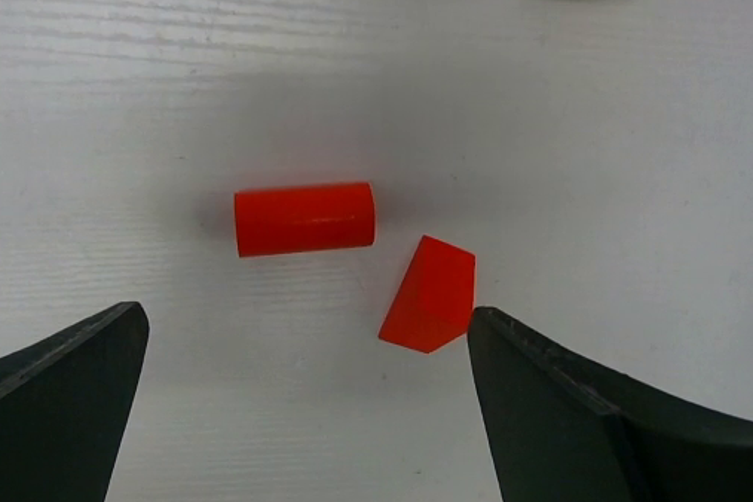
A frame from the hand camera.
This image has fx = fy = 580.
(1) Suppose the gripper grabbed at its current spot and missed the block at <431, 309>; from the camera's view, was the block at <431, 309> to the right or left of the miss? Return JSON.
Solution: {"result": "right"}
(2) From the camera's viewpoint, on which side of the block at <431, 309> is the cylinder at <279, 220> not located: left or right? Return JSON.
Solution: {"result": "right"}
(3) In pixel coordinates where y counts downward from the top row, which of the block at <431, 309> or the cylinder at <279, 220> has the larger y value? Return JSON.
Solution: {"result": "the block"}
